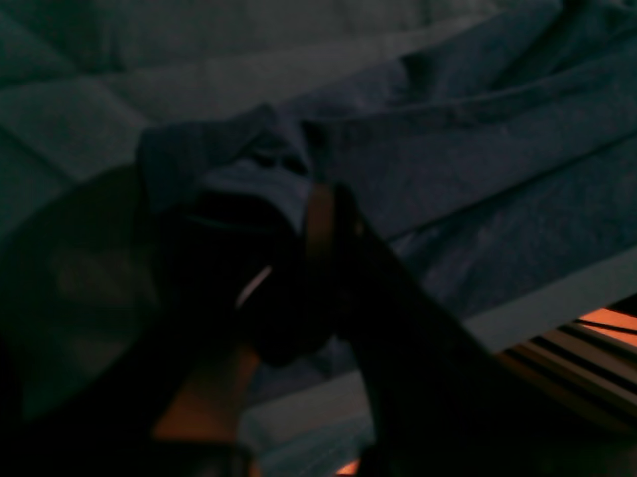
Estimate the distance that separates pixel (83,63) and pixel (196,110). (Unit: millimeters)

41 millimeters.

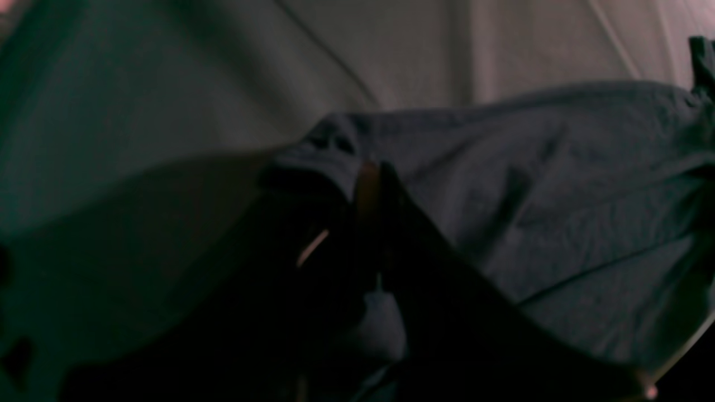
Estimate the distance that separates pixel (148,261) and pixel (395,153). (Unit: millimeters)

119 millimeters.

